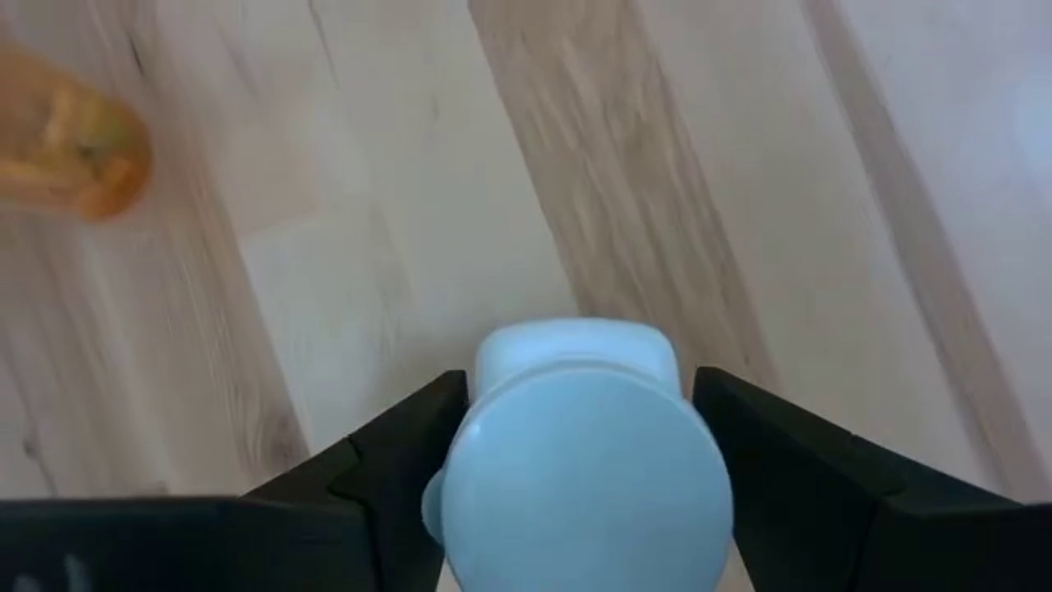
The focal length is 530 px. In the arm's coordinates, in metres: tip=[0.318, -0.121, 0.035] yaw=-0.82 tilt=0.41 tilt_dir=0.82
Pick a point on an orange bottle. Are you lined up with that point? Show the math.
Orange bottle: at (74, 142)
Spot straight below the gripper: (580, 395)
Offset right in the picture ≈ -0.126 m
Offset up in the picture ≈ 0.063 m
Picture right, in the arm's axes = (cos(yaw), sin(yaw)) = (cos(-0.82), sin(-0.82)) = (0.682, -0.731)
Picture up, in the arm's axes = (-sin(yaw), cos(yaw)) = (0.731, 0.682)
Move = offset right × picture right + offset up × picture up = -0.126 × (0.682, -0.731) + 0.063 × (0.731, 0.682) = (-0.040, 0.135) m
Target = tip + move = (0.318, -0.121) + (-0.040, 0.135) = (0.278, 0.014) m
Length of the move = √((-0.040)² + 0.135²) = 0.141 m
Lined up (within 0.02 m)? 0.141 ≥ 0.02, so no
